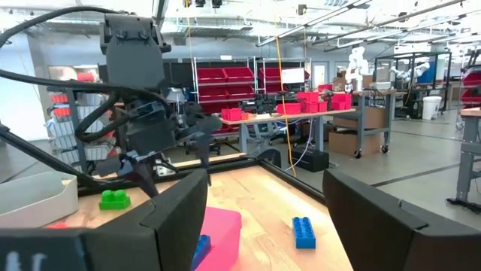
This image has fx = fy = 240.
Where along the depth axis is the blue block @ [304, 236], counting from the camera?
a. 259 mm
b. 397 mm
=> b.
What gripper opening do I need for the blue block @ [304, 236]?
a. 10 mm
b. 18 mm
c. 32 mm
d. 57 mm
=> c.
